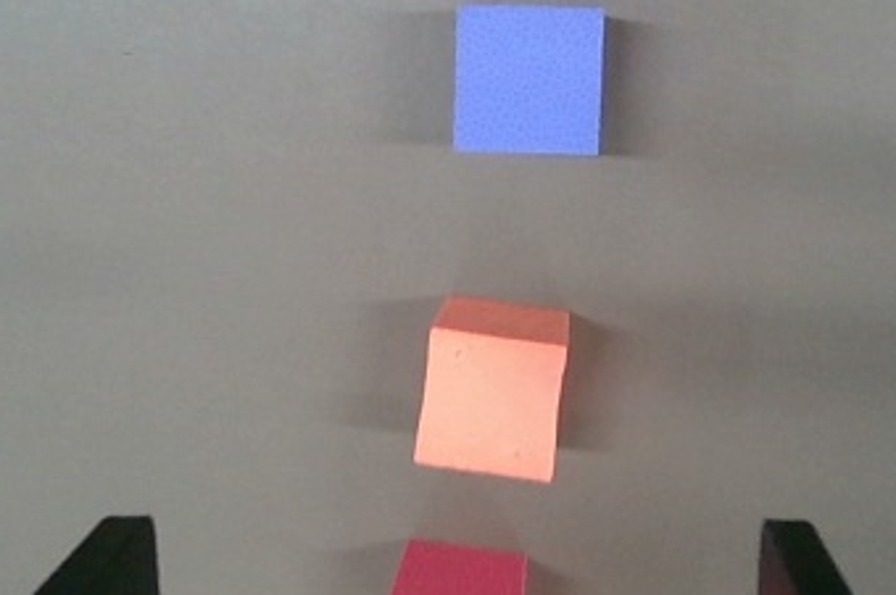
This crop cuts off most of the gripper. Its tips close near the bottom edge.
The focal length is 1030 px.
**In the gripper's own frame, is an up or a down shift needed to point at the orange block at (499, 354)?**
down

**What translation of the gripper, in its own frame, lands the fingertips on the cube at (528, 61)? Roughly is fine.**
12 mm to the right, 93 mm up, 264 mm forward

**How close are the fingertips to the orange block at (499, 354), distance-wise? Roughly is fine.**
274 mm

